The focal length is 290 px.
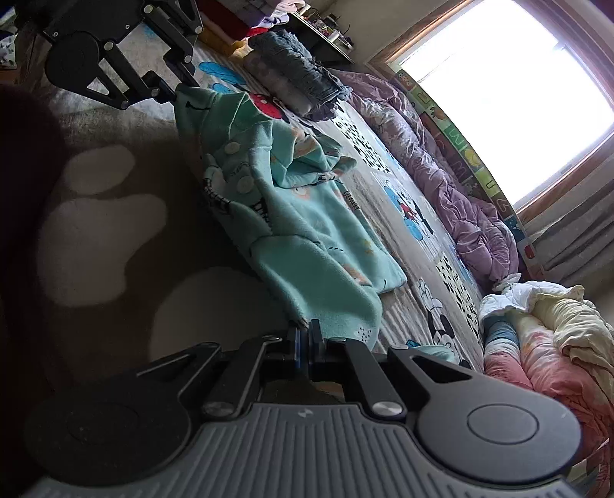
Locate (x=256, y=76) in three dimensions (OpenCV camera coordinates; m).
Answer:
(-0.103, -0.404, 0.537)

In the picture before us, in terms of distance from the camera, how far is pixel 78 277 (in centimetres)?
14.4

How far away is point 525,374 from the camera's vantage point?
1.636 ft

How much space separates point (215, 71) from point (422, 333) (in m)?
0.571

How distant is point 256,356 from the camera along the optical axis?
3.22 inches

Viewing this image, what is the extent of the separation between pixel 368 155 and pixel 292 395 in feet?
2.730

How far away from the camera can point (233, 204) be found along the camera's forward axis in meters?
0.156

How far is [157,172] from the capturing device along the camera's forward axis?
0.224 metres

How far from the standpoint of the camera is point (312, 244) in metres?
0.154

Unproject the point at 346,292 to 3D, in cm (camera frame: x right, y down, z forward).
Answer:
(2.4, 1.9, 15.8)

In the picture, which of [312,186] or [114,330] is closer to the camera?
[114,330]

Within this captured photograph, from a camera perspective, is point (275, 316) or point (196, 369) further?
point (275, 316)

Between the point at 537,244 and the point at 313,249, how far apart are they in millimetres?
1813

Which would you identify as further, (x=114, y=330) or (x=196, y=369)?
(x=114, y=330)

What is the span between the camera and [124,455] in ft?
0.117

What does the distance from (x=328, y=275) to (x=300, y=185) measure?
239mm

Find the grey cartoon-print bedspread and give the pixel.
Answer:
[403,184]

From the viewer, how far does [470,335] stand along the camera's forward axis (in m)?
0.621
